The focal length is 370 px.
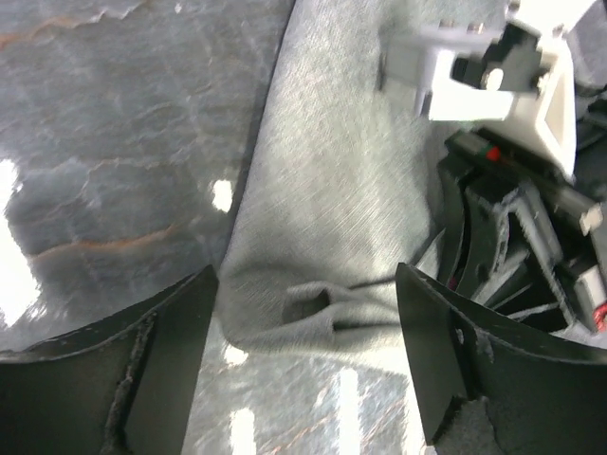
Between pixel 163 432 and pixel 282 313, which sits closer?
pixel 163 432

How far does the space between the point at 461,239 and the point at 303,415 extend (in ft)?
0.396

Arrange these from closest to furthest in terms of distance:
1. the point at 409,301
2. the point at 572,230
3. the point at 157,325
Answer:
1. the point at 157,325
2. the point at 409,301
3. the point at 572,230

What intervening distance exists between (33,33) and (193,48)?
0.159 ft

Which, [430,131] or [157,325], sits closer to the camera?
[157,325]

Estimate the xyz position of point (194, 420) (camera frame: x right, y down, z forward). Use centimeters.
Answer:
(-5.0, 8.4, 16.2)

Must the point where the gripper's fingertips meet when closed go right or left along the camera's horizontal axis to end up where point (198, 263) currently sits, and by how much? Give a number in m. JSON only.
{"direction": "left", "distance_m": 0.043}

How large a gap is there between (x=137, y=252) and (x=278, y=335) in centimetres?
6.7

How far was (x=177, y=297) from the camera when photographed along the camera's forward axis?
0.359ft

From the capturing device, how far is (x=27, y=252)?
122 mm

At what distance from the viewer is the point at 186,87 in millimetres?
138

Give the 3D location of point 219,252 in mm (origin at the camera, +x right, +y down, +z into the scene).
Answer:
(-37, 10, 155)

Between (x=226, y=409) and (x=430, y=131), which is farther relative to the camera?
(x=430, y=131)

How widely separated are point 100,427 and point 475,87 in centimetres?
13.2

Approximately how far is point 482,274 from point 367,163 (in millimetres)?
75

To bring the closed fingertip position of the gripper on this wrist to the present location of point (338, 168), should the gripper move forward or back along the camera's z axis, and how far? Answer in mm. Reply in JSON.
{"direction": "forward", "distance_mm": 23}

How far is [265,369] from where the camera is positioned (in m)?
0.175

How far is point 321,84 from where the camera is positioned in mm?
160

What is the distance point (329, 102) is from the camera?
0.536 ft

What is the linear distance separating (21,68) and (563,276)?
0.218m

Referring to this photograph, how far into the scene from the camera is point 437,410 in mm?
104

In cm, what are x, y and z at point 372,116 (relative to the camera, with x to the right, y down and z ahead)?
(3.0, -5.4, 17.6)

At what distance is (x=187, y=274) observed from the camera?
15.0 centimetres

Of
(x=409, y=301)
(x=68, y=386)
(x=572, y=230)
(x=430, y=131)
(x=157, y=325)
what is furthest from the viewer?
(x=430, y=131)

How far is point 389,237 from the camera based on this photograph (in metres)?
0.193

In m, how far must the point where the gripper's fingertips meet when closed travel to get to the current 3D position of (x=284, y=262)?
0.020

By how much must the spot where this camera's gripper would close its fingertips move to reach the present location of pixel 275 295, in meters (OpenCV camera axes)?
(-0.013, 0.011, 0.016)
